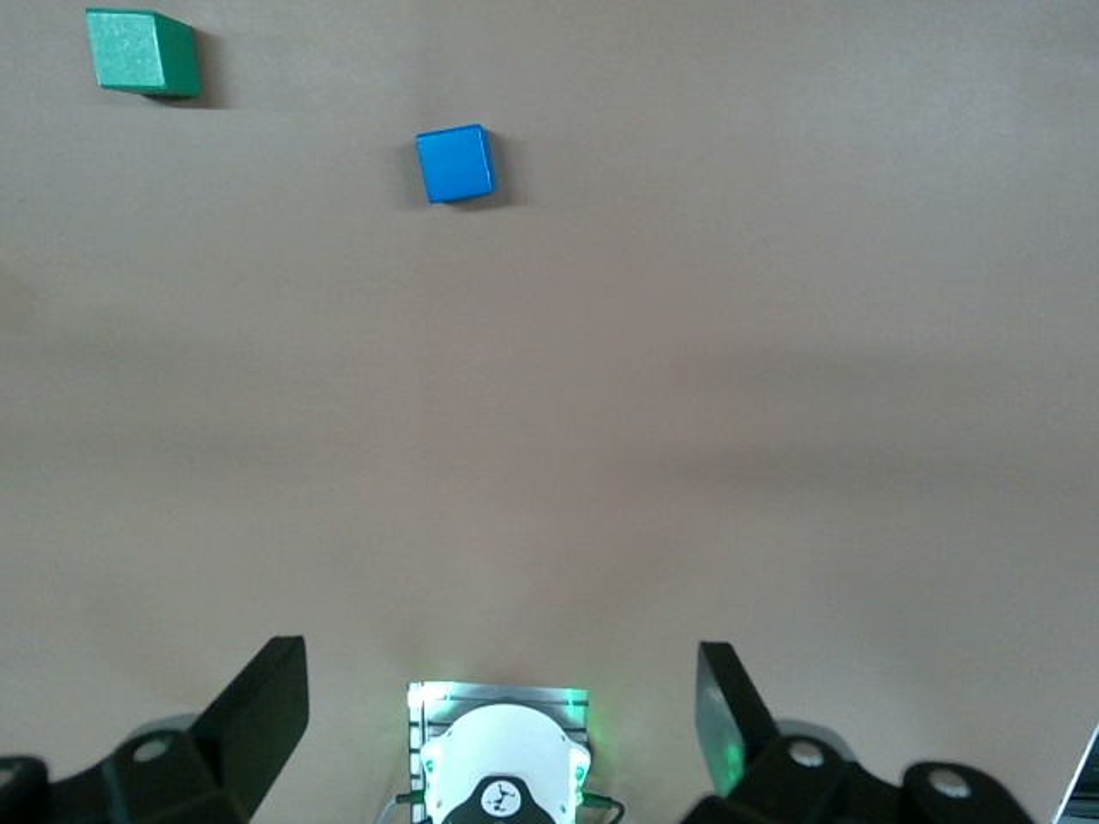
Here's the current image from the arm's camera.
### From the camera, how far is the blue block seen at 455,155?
49.2 centimeters

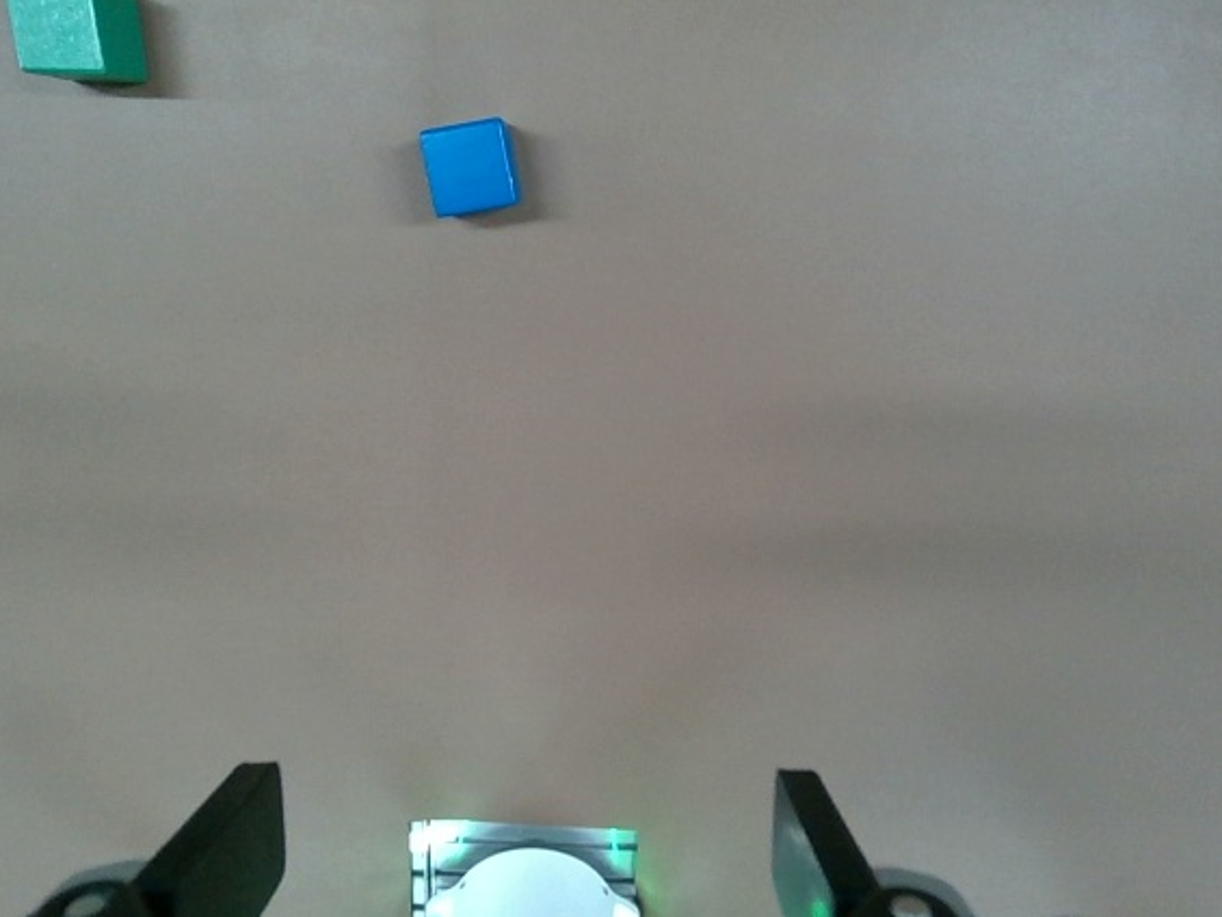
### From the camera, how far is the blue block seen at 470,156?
49.2 centimeters

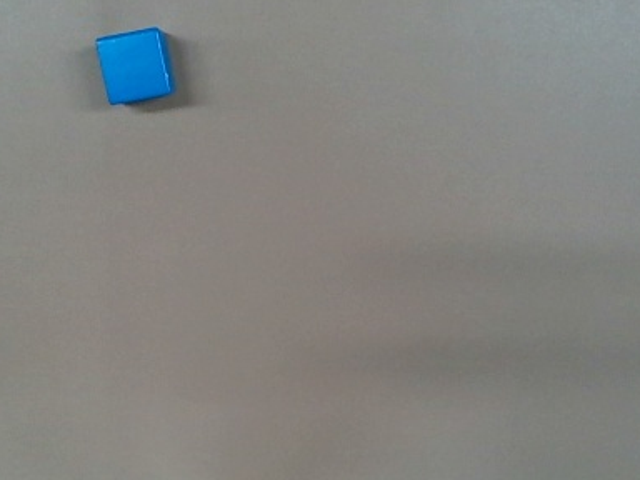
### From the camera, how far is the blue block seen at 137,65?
49.3 centimeters

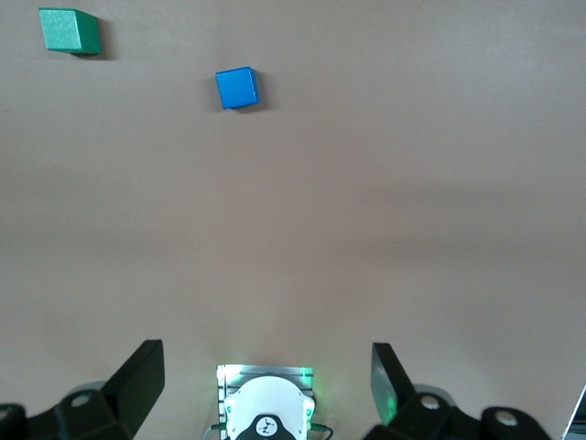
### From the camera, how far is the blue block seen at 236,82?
49.2 centimeters

